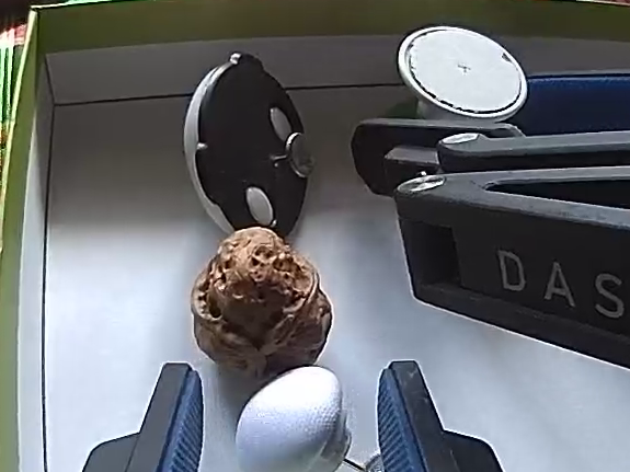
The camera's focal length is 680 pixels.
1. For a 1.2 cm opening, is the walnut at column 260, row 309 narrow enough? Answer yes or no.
no
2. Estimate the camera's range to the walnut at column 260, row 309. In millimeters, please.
The walnut at column 260, row 309 sits about 123 mm away.
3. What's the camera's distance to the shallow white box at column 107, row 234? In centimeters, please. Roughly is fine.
About 16 cm from the camera.
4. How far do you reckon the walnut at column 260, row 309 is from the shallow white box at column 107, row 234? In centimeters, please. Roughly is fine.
Approximately 6 cm.
